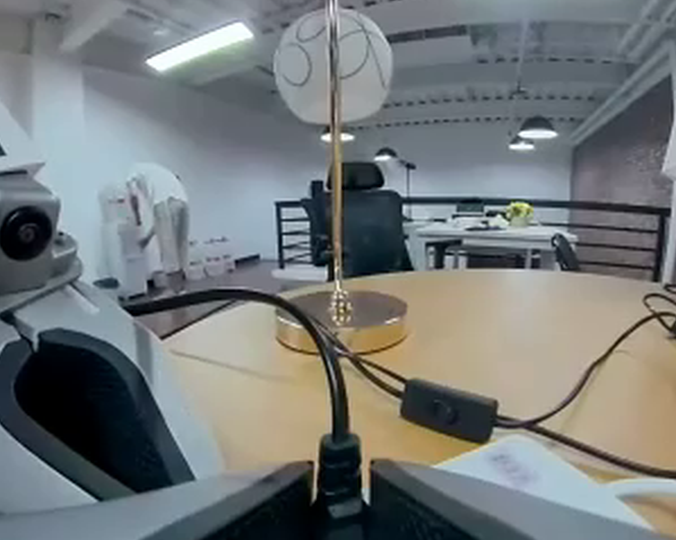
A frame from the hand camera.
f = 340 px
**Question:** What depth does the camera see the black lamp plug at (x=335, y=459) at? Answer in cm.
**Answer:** ~9.6 cm.

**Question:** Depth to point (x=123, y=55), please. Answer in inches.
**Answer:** ~107.2 in.

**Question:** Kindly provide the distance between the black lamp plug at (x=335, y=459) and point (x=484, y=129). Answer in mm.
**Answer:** ~5240 mm.

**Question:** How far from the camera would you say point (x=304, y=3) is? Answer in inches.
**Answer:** ~98.8 in.

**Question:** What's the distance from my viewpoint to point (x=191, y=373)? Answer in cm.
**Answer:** ~26.6 cm.

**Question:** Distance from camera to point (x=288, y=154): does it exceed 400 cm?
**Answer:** Yes.

